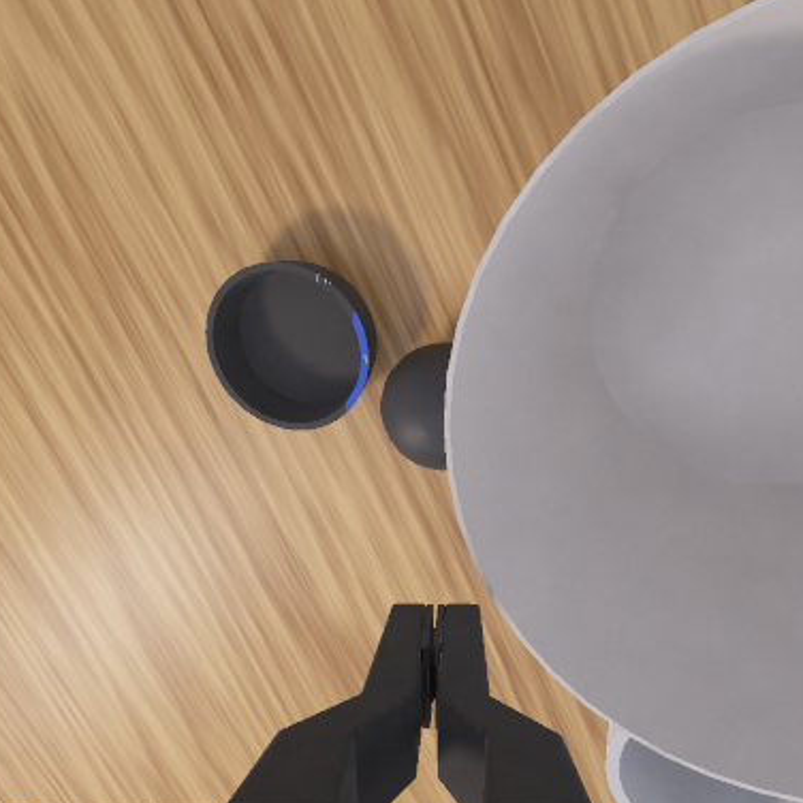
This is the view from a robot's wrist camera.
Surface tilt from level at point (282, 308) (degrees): 0
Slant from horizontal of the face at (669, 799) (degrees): 90
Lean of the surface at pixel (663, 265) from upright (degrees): 90
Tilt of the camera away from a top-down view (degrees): 28
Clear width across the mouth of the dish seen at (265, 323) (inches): 2
